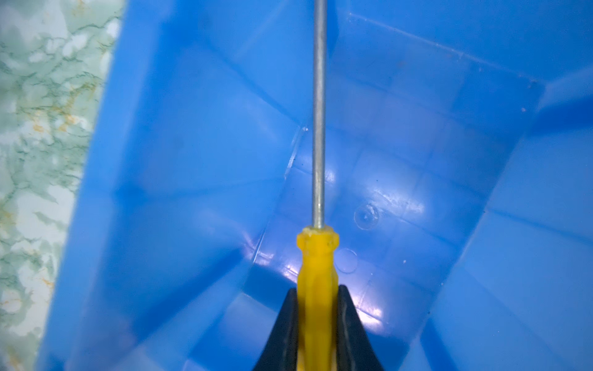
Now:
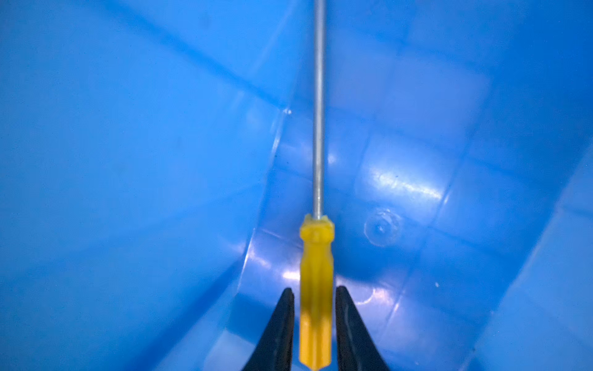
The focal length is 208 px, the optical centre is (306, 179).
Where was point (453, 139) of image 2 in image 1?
[417, 157]
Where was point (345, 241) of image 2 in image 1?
[339, 224]
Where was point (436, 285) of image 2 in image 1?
[404, 261]
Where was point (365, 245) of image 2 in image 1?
[354, 228]
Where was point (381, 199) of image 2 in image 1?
[367, 196]
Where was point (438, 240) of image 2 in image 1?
[405, 228]
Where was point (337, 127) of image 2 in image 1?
[339, 142]
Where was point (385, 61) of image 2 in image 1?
[373, 101]
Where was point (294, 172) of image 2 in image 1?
[306, 172]
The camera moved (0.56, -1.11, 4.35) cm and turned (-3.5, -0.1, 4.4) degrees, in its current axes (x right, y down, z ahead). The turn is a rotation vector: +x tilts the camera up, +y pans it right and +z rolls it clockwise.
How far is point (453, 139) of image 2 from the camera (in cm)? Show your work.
Match in image 1: (417, 157)
Lens distortion: small
Corrected for the turn = (417, 157) rotated by (3.5, 0.1, -4.4) degrees = (416, 135)
Disparity in x = 416 - 453 = -37 px
Pixels from centre = 416 - 306 = 110 px
Depth = (focal length · move right - pixels from centre · move ahead) / disparity = (208 · 0.56 - 110 · 4.35) / (-37) = (116.48 - 478.5) / (-37) = -362.02 / (-37) = 9.8 cm
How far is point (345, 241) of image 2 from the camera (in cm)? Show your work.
Match in image 1: (339, 224)
Lens distortion: small
Corrected for the turn = (339, 224) rotated by (3.5, 0.1, -4.4) degrees = (342, 208)
Disparity in y = 208 - 241 = -33 px
Pixels from centre = 208 - 179 = 29 px
Depth = (focal length · move down - pixels from centre · move ahead) / disparity = (208 · (-1.11) - 29 · 4.35) / (-33) = (-230.88 - 126.15) / (-33) = -357.03 / (-33) = 10.8 cm
